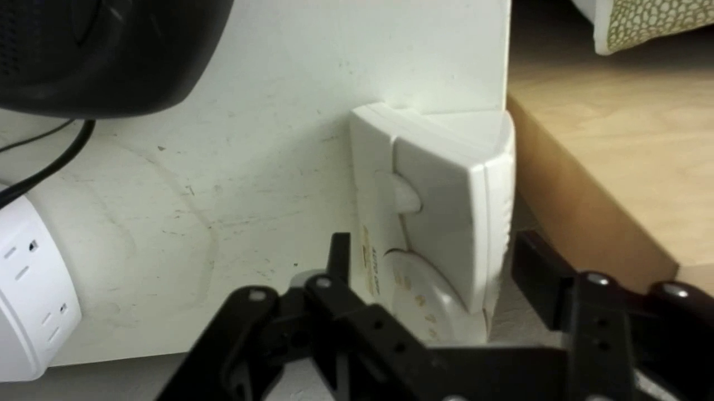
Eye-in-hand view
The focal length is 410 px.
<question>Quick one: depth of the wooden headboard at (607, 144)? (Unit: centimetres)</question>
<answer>about 17.4 cm</answer>
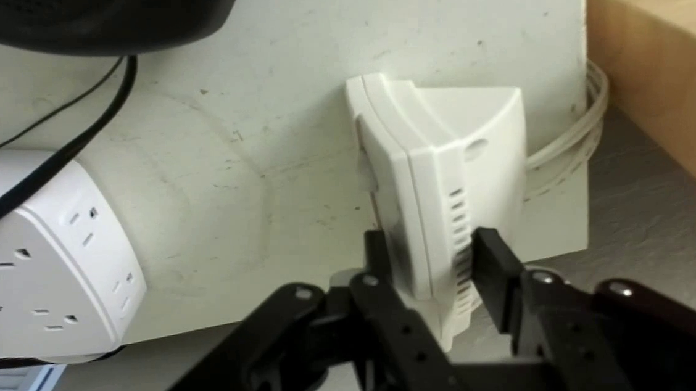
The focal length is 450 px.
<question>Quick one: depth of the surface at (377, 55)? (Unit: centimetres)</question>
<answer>about 18.4 cm</answer>
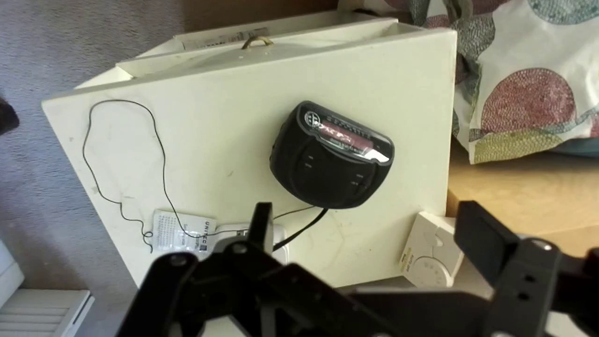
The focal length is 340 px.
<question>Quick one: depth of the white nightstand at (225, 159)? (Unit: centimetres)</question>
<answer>about 41.8 cm</answer>
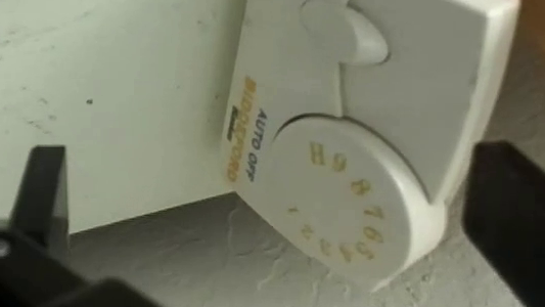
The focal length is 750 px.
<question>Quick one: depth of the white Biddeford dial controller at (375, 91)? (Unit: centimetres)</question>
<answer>about 21.0 cm</answer>
